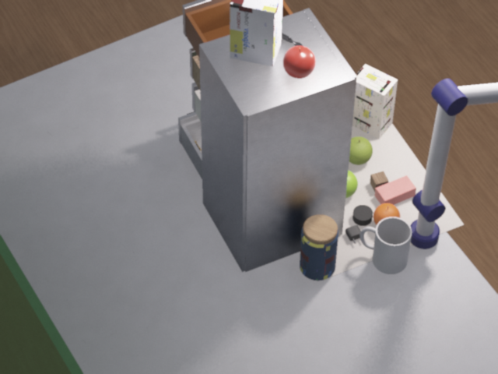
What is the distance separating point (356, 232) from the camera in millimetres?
3647

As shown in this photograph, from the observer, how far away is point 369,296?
140.09 inches

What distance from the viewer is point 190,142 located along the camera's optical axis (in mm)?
3736

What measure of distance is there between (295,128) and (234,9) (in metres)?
0.291

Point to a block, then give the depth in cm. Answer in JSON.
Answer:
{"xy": [378, 180], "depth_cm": 372.8}

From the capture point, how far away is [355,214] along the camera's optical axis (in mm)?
3677

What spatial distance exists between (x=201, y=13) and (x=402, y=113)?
1687mm

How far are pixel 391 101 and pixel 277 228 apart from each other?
49.5cm

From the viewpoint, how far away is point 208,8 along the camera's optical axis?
134.35 inches

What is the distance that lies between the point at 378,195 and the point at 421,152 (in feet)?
3.923

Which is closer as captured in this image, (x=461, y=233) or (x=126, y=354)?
(x=126, y=354)

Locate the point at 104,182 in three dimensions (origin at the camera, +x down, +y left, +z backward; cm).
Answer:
(-1.0, 34.9, -376.0)

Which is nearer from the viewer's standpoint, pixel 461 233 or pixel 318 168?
pixel 318 168

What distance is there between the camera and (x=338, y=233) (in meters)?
3.651

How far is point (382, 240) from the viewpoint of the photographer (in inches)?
138.53

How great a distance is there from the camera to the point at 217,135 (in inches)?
134.01

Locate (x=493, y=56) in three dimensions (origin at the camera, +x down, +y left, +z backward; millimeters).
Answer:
(-431, -809, -5145)

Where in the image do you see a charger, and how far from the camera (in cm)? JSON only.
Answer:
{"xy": [353, 233], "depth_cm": 364.5}

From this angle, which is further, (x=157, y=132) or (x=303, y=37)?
(x=157, y=132)
